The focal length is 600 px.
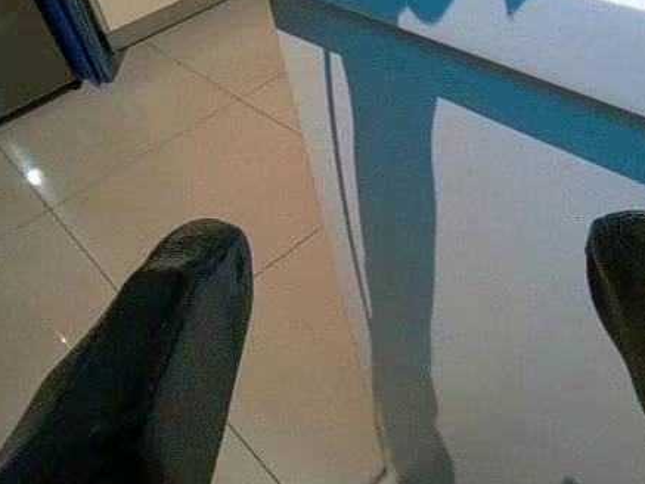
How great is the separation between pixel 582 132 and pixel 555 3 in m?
0.054

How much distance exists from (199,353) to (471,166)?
232 mm

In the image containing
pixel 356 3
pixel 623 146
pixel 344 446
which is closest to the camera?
pixel 623 146

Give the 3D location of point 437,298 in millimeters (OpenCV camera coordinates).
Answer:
(77, 38, 401)

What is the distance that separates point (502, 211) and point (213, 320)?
0.229 metres

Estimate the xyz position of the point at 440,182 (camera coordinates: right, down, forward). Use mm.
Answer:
(63, -33, 316)

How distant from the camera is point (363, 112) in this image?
0.340 metres

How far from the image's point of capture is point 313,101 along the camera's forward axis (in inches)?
15.07

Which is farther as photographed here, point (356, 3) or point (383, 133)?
point (383, 133)

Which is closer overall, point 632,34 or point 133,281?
point 133,281

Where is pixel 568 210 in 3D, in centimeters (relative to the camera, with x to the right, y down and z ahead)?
(10.5, -1.4, 24.8)

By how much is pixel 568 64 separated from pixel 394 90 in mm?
120

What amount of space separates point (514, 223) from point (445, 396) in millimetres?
248

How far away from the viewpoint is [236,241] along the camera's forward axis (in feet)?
0.317

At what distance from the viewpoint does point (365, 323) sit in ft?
1.795

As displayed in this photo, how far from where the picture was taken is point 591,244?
0.098 meters

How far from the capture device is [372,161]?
1.198 feet

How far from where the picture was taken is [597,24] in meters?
0.174

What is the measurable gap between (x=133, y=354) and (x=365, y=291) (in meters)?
0.438

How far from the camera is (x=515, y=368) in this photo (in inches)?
14.57

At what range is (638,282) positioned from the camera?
83 mm

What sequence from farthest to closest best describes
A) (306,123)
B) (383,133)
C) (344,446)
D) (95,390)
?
(344,446) → (306,123) → (383,133) → (95,390)
